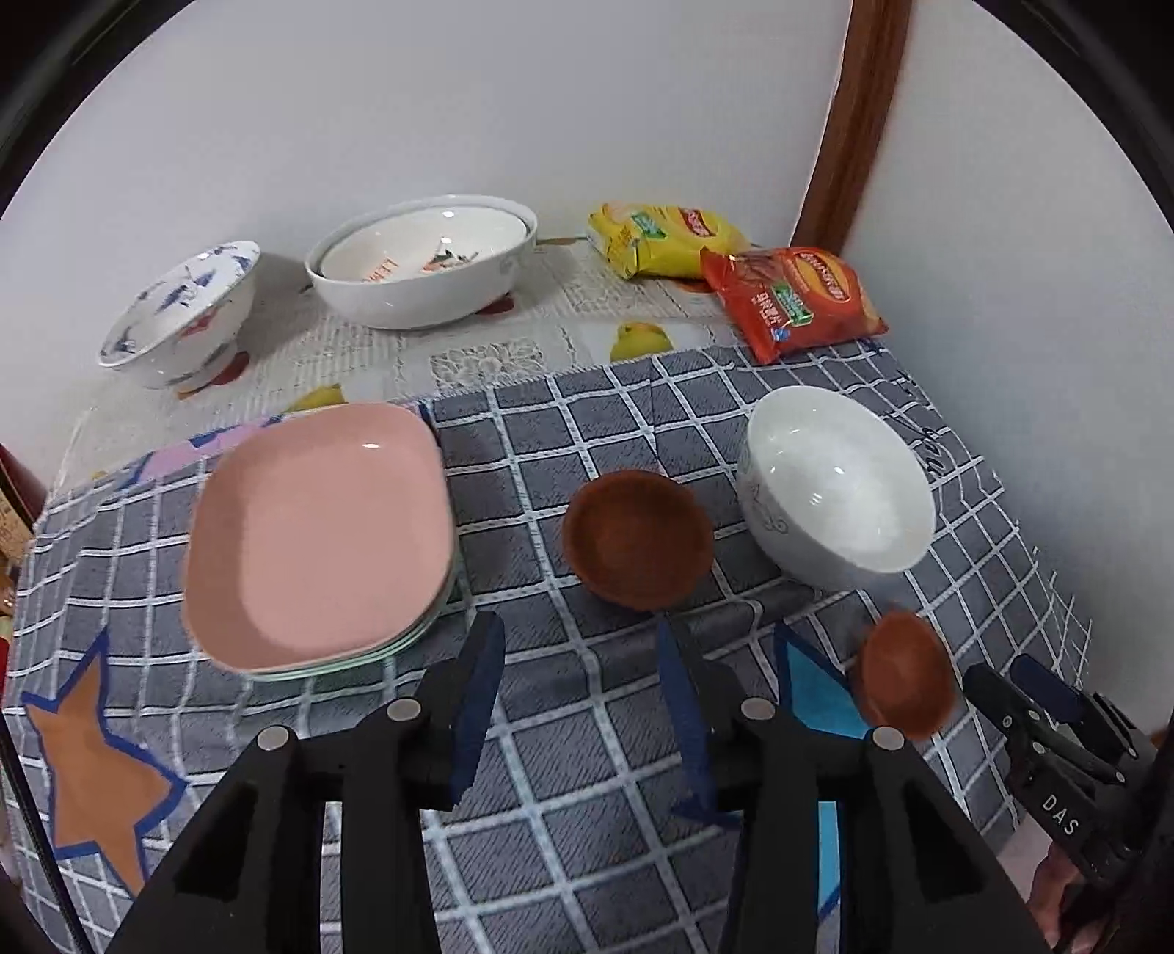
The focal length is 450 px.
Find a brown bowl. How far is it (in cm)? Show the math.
Position in the image: (637, 538)
Edges: (564, 515), (712, 564)
Size in pixels = sqrt((712 - 564)**2 + (564 - 515)**2) = 156 px
Physical size ~ 7.2 cm
Distance from the camera = focal length * physical size / size in pixels = 450 * 7.2 / 156 = 20.8 cm
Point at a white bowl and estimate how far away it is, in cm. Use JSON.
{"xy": [837, 490], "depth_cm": 24.3}
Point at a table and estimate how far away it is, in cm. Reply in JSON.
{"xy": [588, 830], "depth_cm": 15.5}
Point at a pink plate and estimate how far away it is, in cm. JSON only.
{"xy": [318, 525], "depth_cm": 20.8}
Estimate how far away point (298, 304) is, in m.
0.35
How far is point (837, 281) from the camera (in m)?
0.34
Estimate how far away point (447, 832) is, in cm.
14.8
